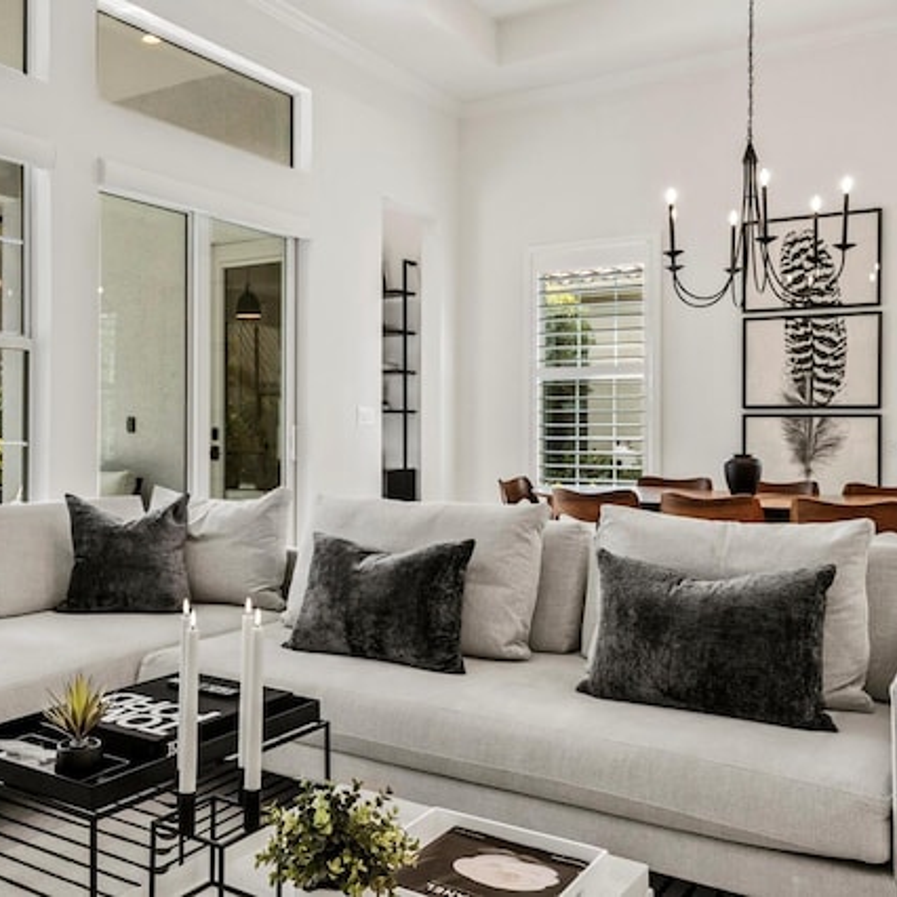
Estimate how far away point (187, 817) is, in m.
1.639
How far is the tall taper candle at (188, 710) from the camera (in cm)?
165.9
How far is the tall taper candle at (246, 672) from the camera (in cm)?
165.9
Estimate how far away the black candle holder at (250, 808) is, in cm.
165.8
